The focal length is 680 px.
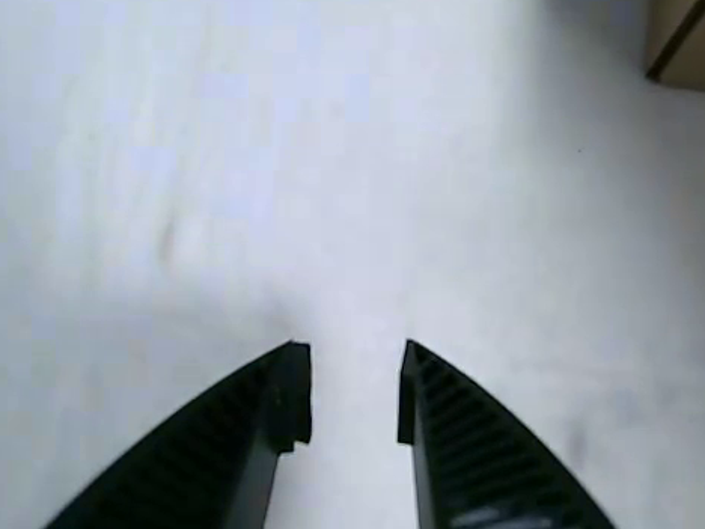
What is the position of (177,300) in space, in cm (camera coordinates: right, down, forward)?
(-4.3, 0.9, 16.6)

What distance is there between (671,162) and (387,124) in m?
0.074

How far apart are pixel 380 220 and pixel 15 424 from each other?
0.099 metres

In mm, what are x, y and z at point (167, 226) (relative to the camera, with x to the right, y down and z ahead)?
(-47, -10, 172)

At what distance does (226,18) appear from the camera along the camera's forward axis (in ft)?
0.630

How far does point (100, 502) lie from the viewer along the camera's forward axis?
0.090m

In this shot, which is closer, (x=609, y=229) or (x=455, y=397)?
(x=455, y=397)

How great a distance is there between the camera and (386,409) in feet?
0.515

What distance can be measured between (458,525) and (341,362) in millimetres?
76

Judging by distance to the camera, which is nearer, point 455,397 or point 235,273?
point 455,397

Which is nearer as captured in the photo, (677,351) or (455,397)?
(455,397)

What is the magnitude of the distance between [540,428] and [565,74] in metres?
0.095

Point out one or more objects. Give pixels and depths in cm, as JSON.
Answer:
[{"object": "bare table", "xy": [166, 131], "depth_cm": 18.1}]

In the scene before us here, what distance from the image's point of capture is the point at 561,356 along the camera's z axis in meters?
0.161

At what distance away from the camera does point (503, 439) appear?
105mm

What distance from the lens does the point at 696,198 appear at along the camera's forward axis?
17.4cm

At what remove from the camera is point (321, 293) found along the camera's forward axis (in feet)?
0.545

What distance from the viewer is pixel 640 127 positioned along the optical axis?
0.592 ft
